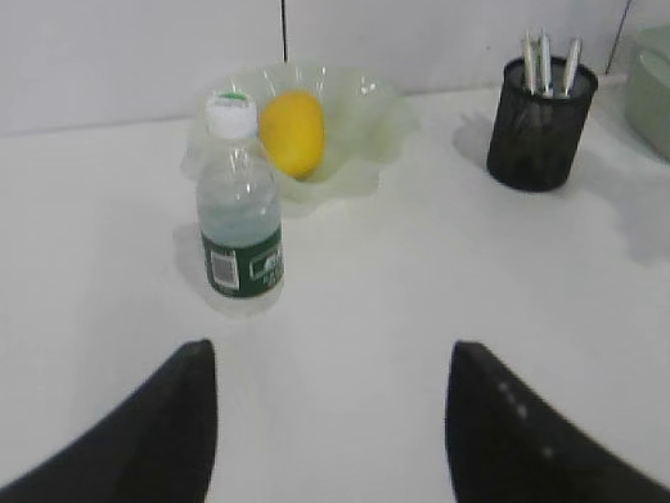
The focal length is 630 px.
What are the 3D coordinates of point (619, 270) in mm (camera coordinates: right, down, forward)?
(234, 15, 533)

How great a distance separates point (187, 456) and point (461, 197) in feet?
1.732

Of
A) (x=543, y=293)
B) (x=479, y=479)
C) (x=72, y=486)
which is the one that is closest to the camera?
(x=72, y=486)

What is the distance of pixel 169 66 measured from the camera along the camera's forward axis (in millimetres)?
651

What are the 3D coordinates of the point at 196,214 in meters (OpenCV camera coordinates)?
(-0.128, -0.035, 0.580)

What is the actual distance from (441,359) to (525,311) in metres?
0.084

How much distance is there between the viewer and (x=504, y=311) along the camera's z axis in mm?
500

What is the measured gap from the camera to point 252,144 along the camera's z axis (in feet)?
1.364

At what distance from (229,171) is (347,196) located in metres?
0.196

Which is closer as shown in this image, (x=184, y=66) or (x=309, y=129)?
(x=309, y=129)

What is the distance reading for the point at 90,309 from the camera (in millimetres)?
496

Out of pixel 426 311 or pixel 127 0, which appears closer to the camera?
pixel 426 311

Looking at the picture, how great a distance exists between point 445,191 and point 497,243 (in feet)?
0.269

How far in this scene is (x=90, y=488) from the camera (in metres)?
0.072

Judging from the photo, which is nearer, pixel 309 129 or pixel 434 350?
pixel 434 350

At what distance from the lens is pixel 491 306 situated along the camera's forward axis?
0.503 metres

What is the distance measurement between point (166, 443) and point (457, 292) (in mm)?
442

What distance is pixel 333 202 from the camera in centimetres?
59.4

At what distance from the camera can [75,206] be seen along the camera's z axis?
1.922 feet

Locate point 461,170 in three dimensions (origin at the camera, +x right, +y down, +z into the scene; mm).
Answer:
(126, -81, 633)

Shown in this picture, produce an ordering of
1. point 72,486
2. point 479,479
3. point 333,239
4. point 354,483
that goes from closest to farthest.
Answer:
point 72,486, point 479,479, point 354,483, point 333,239

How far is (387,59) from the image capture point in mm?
700

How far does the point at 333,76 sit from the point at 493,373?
1.928ft
